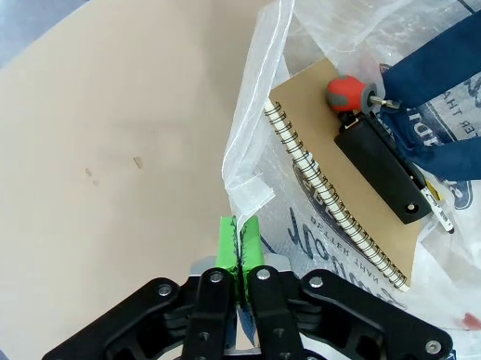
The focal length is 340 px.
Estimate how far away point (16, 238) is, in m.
0.332
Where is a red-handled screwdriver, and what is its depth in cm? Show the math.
Location: (347, 94)
Edges: (363, 83), (363, 111)
Span in the image = 111 − 83 = 28 px
Real span ≈ 2.2 cm
Depth = focal length × real span / span in the image = 340 × 2.2 / 28 = 26.7 cm
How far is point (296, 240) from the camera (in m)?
0.202
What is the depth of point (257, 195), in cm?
14.9
